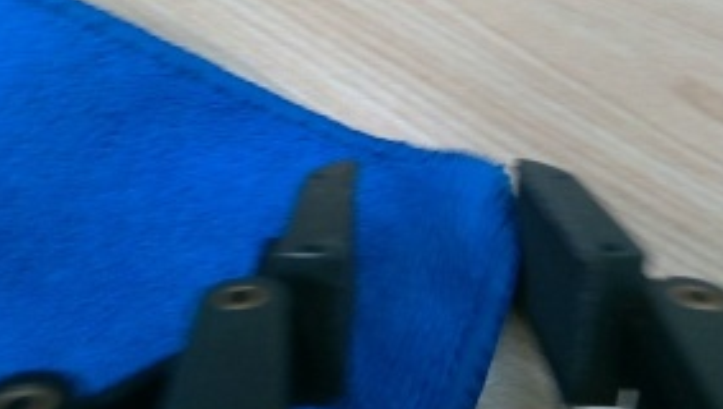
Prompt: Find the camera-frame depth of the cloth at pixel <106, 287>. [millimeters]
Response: The estimated depth of the cloth at pixel <106, 287> from the camera is 95 mm.

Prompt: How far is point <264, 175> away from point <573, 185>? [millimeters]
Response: The distance of point <264, 175> from point <573, 185> is about 53 mm.

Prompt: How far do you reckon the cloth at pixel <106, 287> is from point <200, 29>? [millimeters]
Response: The distance from the cloth at pixel <106, 287> to point <200, 29> is 73 mm.

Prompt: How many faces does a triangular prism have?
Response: A triangular prism has five faces.

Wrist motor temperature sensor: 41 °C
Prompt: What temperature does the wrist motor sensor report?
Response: The wrist motor sensor reports a temperature of 41 °C.

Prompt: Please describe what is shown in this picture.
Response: The picture shows a close view of a dark gripper at the corner of a blue cloth that lies on a light, wood-grained surface.

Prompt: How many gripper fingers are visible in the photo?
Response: Two fingers

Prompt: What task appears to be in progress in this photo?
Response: The gripper appears to be grasping or positioning itself around the corner of a blue cloth.

